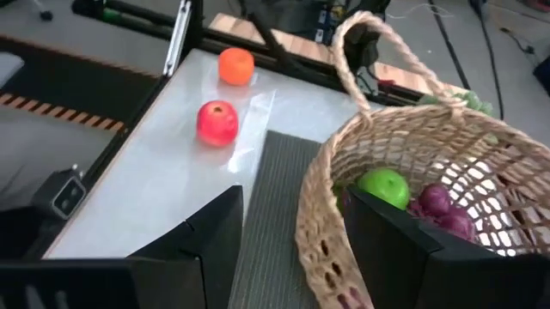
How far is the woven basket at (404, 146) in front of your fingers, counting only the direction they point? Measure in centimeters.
32.4 centimeters
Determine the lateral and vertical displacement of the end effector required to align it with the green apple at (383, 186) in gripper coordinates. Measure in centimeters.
15.2 centimeters right, 13.1 centimeters down
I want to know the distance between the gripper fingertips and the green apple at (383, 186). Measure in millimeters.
336 millimeters
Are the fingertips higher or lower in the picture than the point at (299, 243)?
Higher
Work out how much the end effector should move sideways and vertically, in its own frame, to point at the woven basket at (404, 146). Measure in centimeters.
20.0 centimeters right, 8.8 centimeters down
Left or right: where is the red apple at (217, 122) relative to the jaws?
Left
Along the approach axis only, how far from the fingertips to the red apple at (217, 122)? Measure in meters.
0.343 meters
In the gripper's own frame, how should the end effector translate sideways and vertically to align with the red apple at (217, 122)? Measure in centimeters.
9.8 centimeters left, 5.3 centimeters down
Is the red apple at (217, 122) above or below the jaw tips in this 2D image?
Above
